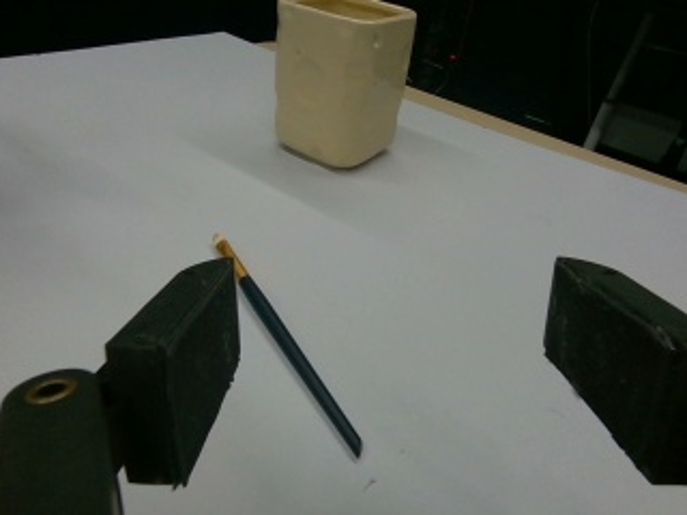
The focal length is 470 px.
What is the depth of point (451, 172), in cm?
38.3
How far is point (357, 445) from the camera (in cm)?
17.9
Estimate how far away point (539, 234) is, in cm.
32.2
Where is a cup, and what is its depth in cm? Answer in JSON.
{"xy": [346, 37], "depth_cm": 29.4}
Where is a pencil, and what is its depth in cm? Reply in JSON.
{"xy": [254, 295], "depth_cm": 23.3}
